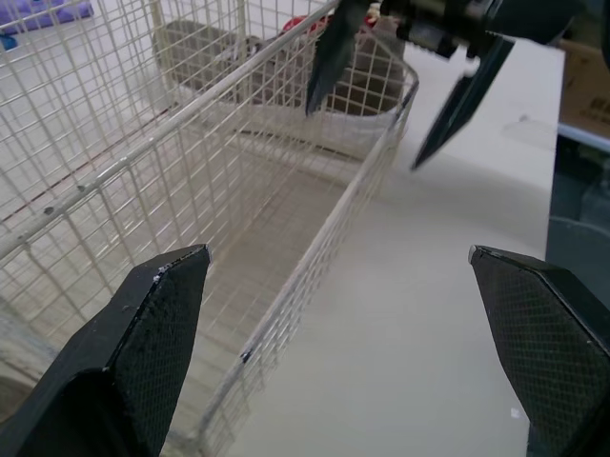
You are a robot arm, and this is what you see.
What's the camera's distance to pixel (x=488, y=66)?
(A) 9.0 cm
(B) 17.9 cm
B
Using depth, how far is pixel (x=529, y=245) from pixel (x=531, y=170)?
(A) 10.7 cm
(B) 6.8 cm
A
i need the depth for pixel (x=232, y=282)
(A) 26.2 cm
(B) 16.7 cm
A
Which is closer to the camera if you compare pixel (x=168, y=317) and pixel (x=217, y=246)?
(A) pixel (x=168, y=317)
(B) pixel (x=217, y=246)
A
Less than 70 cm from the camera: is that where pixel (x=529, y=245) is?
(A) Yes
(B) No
A
